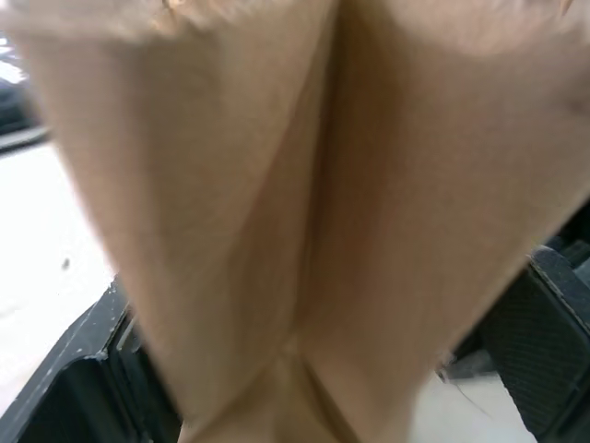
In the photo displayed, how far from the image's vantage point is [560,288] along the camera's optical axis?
0.06m

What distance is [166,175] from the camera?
0.06m

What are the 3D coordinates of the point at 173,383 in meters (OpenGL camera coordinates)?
(-0.023, -0.030, -0.068)

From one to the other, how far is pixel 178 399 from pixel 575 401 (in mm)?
70

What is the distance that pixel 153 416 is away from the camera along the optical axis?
2.52 inches

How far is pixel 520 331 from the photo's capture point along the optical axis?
0.07 metres

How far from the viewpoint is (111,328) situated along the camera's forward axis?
0.06 metres

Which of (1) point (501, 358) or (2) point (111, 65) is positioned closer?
(2) point (111, 65)

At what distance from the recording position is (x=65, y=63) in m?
0.05

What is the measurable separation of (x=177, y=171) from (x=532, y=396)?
0.08 meters

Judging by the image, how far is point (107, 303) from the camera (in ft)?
0.22

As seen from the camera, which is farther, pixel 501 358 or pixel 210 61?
pixel 501 358

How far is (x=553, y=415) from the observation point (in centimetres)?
6.3

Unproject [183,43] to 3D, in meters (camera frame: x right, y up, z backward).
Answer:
(-0.015, 0.023, -0.047)

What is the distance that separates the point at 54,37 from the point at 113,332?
45 millimetres

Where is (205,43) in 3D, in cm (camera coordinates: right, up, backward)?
(-1.2, 2.4, -4.8)

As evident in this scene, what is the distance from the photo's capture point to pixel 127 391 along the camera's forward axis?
0.197ft

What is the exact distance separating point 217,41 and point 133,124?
0.02 metres

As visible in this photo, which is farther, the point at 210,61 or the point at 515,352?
the point at 515,352

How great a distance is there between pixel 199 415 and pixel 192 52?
67mm
